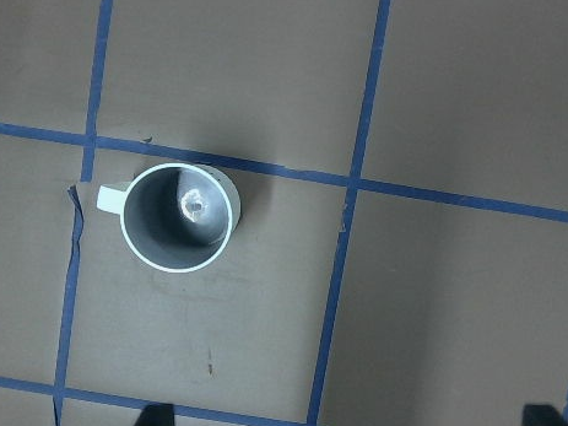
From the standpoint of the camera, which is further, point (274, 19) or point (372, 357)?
point (372, 357)

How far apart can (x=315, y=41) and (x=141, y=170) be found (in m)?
0.194

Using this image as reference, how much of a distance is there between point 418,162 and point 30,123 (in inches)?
13.82

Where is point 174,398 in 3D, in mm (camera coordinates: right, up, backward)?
(-103, -175, -540)

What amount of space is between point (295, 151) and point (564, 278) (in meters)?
0.276

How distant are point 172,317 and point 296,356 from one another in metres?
0.121

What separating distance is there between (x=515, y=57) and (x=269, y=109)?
0.735ft

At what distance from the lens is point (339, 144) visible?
0.510 metres

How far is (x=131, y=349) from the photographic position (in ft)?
1.759

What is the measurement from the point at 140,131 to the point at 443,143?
0.273 meters

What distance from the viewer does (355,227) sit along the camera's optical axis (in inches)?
20.40

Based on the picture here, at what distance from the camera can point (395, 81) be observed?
50.2cm

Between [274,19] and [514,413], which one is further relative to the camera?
[514,413]

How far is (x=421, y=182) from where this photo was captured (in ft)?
1.679

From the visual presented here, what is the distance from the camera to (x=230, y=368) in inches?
21.10

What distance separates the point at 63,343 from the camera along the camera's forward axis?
53.7 centimetres

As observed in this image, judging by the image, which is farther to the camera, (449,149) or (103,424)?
(103,424)

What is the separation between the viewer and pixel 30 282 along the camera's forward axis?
531mm

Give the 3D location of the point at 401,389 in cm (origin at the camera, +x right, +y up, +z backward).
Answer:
(11.1, -16.7, -53.4)

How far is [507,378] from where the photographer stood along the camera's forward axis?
0.530 meters

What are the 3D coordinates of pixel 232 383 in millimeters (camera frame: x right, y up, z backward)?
(-48, -161, -537)
